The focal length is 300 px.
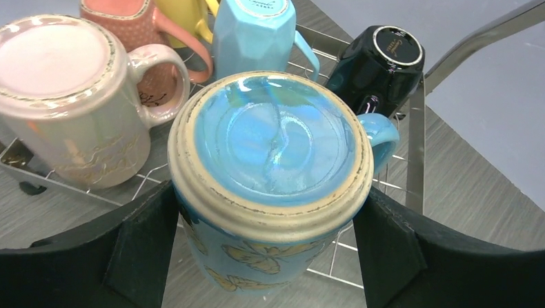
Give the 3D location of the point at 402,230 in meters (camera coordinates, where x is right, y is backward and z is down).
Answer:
(0.039, -0.090, 0.023)

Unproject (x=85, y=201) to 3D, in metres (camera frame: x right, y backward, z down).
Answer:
(-0.191, -0.301, 0.049)

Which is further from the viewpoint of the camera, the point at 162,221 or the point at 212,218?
the point at 162,221

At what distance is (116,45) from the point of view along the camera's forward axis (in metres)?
0.195

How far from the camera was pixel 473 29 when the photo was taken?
395 mm

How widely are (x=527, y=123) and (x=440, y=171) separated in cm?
13.0

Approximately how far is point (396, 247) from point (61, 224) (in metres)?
0.314

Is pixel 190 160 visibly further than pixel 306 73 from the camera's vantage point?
No

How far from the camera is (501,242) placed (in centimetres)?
38.3

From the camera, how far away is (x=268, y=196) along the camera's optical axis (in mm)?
101

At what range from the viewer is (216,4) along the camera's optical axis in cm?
30.3

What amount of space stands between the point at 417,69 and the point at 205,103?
0.211 m

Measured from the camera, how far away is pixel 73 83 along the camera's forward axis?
0.575 feet

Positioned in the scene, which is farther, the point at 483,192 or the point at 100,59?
the point at 483,192

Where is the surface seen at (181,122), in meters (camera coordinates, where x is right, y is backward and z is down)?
(-0.035, -0.115, -0.012)

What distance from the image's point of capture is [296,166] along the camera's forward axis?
0.110 m

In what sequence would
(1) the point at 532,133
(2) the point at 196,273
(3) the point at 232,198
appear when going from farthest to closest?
(1) the point at 532,133 → (2) the point at 196,273 → (3) the point at 232,198

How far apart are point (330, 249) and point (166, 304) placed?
176 millimetres

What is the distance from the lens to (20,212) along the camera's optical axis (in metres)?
0.283

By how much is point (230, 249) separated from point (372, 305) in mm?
60

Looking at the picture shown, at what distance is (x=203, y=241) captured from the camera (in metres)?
0.119

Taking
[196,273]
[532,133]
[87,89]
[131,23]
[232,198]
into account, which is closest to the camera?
[232,198]

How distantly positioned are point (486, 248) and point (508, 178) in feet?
1.538
